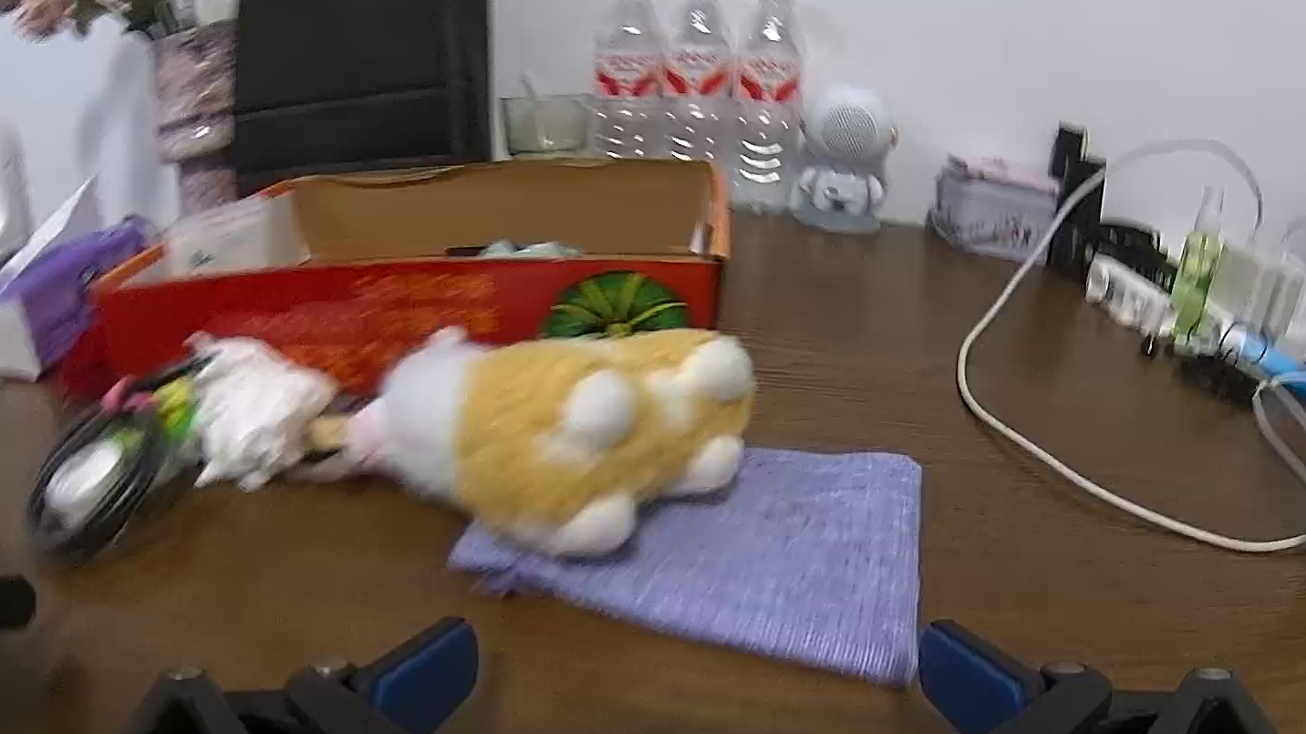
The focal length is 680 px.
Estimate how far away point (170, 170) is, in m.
0.627
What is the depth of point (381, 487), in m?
0.235
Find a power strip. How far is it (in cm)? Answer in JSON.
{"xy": [1133, 296], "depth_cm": 44.2}
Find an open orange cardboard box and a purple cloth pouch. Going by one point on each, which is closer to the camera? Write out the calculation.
Open orange cardboard box: pixel (406, 299), depth: about 25.0 cm
Purple cloth pouch: pixel (751, 553), depth: about 20.8 cm
Comparison: 20.8 < 25.0
Answer: purple cloth pouch
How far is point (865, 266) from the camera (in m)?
0.494
